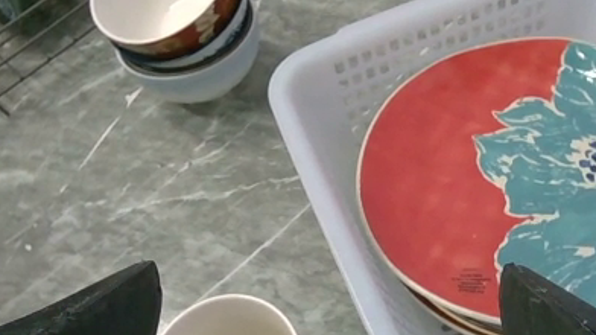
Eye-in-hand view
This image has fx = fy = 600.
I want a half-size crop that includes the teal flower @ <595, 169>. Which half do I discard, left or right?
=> Left
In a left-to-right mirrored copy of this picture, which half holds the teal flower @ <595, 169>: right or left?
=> Left
